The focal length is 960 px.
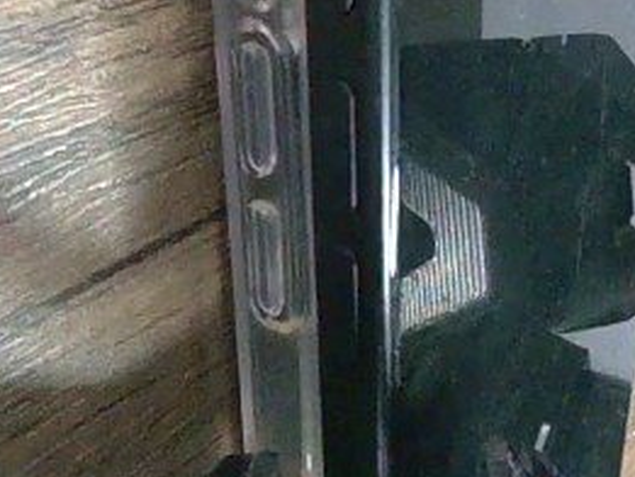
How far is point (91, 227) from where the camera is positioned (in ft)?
0.259

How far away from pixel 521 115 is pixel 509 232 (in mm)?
12

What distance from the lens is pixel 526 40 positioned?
0.087 m

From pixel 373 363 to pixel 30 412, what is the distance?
2.9cm

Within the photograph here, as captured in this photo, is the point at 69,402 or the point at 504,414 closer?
the point at 69,402

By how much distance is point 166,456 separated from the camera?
95 millimetres

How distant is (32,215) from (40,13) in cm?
1.6

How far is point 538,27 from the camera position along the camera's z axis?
3.48 inches

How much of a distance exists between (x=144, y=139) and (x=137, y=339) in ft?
0.061

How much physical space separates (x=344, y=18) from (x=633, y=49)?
0.053 metres

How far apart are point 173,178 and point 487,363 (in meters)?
0.039

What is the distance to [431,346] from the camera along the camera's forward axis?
89mm

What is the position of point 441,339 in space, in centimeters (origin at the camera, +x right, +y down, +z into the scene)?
(1.2, 0.9, 9.0)

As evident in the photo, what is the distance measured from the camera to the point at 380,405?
0.085 metres

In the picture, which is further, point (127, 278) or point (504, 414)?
point (504, 414)

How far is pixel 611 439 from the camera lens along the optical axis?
0.468ft

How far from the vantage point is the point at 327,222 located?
0.078m

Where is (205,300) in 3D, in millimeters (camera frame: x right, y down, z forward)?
(-10, 6, 92)

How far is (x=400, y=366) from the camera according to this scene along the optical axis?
0.086m

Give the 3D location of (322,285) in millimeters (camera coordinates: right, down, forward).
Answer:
(1, 4, 81)

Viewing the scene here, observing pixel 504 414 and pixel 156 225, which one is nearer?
pixel 156 225
